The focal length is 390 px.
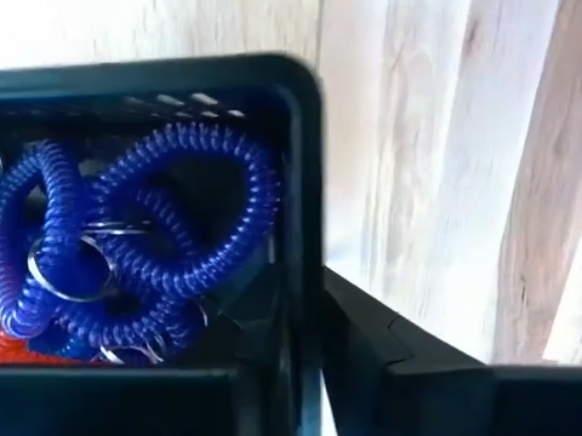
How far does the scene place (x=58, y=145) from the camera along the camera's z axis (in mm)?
105

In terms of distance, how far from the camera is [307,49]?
0.785ft

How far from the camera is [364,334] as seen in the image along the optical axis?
0.228 feet

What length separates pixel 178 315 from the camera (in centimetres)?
11.3

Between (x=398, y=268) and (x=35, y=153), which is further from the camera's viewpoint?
(x=398, y=268)

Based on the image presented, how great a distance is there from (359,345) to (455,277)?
0.23 metres

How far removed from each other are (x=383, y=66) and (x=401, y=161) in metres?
0.06

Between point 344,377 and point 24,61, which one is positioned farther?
point 24,61

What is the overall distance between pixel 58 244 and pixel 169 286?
0.099ft

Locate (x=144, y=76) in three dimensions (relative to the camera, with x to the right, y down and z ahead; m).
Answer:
(-0.026, -0.025, 0.068)

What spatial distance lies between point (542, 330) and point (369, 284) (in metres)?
0.12

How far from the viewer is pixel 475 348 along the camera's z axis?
11.34 inches

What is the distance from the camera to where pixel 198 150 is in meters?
0.10

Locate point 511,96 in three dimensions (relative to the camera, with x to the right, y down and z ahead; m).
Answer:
(0.126, -0.070, 0.235)

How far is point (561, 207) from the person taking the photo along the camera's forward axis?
252mm

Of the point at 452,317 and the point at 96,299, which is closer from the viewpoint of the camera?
the point at 96,299

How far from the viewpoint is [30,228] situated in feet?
0.36
